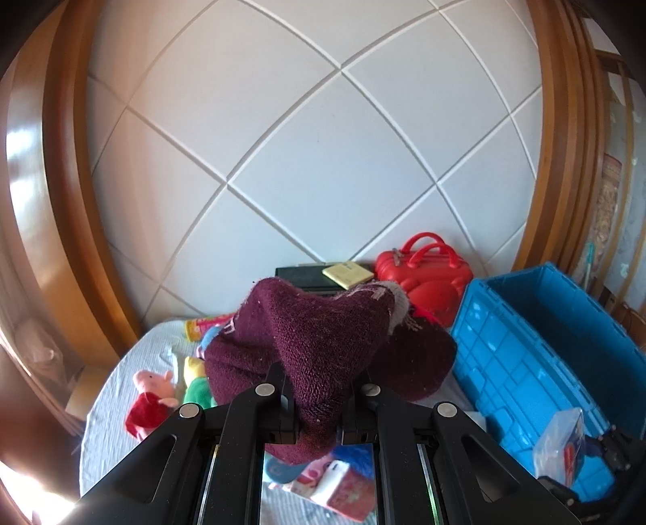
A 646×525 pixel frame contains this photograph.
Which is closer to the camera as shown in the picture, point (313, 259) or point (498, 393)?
point (498, 393)

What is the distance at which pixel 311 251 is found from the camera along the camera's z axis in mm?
738

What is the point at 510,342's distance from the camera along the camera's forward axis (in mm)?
347

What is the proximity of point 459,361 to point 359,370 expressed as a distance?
22.01 inches

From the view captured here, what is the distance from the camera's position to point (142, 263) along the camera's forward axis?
68.8 cm

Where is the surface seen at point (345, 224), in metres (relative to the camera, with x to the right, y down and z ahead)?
(0.077, -0.147, 0.705)

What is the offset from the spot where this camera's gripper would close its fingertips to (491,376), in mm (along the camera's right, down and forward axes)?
(355, 171, 260)

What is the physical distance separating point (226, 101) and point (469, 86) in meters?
0.71

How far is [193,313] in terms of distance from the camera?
812mm

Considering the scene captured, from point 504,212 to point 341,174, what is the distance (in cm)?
64.7

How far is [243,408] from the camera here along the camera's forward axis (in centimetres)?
6.7

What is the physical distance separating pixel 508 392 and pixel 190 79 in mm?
1018

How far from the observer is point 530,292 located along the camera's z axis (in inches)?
21.93

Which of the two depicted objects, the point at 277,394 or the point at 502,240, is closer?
the point at 277,394

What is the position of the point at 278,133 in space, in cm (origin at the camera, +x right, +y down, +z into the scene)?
(-10.1, -36.0, 55.1)

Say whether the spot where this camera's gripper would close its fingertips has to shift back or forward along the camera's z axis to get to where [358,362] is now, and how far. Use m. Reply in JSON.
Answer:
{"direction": "back", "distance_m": 0.049}

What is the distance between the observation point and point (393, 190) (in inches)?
25.99

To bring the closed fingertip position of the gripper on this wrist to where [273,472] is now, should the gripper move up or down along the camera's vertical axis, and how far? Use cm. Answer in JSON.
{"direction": "down", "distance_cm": 25.9}

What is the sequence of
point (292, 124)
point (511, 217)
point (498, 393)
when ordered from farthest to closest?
point (511, 217), point (292, 124), point (498, 393)

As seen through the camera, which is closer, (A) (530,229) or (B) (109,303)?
(B) (109,303)

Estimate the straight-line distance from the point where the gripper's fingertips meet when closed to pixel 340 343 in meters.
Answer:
0.05

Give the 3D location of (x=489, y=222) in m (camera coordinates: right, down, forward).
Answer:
(0.625, -0.196, 0.743)

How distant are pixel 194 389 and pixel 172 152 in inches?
23.47

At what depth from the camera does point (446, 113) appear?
21.25 inches

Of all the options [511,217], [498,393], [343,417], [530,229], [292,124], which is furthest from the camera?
[511,217]

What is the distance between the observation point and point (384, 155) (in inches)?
23.87

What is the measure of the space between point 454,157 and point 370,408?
781 mm
